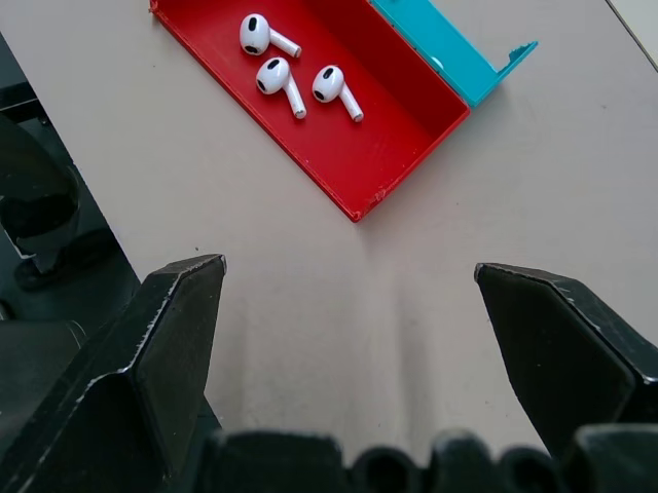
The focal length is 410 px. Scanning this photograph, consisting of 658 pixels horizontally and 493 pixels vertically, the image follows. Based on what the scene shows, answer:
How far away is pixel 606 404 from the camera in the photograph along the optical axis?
0.061 meters

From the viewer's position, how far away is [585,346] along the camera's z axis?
6.4 cm

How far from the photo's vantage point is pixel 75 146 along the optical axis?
17.1 centimetres

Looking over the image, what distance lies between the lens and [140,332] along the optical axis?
60 millimetres

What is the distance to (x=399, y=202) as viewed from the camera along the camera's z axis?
0.682ft

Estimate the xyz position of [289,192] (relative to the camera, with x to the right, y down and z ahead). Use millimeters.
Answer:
(-16, -25, 192)

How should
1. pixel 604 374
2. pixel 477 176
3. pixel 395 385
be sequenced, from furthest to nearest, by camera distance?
pixel 477 176 → pixel 395 385 → pixel 604 374

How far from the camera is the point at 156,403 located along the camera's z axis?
6.0cm

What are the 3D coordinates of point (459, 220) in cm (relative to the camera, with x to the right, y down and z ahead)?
(7.1, -1.3, 21.3)

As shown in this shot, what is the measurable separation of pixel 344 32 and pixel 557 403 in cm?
20.4

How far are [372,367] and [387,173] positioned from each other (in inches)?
3.78

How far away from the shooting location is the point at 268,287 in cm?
17.5

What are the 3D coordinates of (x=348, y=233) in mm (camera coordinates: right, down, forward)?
(11, -5, 194)

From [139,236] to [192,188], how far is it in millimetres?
31

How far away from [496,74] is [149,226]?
0.688ft

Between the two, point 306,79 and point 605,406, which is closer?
point 605,406

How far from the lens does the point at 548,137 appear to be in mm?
246

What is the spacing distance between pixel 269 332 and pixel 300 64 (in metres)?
0.139

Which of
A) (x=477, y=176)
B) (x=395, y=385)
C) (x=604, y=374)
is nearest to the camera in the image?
(x=604, y=374)

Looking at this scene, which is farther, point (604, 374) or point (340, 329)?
point (340, 329)

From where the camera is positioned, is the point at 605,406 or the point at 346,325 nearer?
the point at 605,406

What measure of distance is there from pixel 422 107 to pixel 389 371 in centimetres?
13.4

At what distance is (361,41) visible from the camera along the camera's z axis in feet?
0.698
